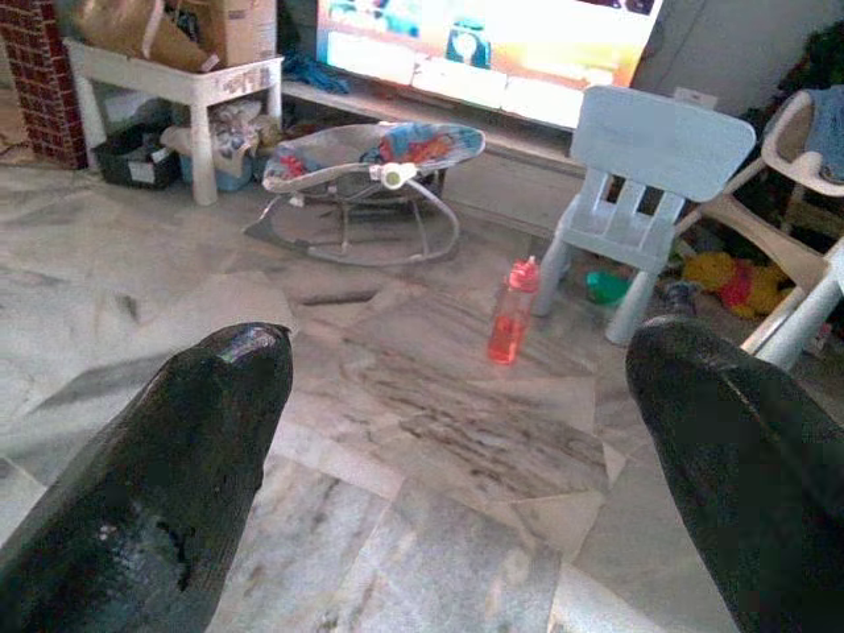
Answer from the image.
If someone pokes the right side of the baby bouncer at pixel (373,172) from the camera's perspective, does it slide closer or farther with respect to the red bottle at pixel (511,322)?
Options: closer | farther
farther

If the robot clears objects from right to left in the image, which does it pick first, the baby bouncer at pixel (373,172) or the red bottle at pixel (511,322)?
Options: the red bottle | the baby bouncer
the red bottle

